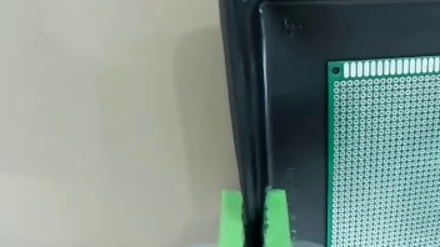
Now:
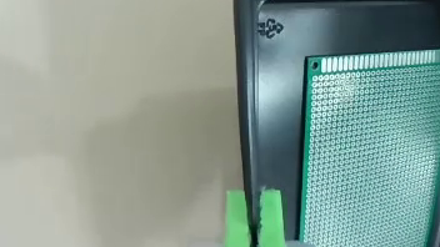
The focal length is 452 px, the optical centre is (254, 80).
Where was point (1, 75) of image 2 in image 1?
out of view
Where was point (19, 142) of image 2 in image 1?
out of view
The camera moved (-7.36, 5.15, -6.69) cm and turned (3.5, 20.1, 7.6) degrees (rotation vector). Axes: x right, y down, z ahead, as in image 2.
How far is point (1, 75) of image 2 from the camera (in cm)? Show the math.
Match in image 1: out of view, so can't triangulate
Depth by eye ~ 16.7 cm
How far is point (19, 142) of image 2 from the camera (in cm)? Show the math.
Match in image 1: out of view, so can't triangulate
Depth by eye ~ 17.4 cm
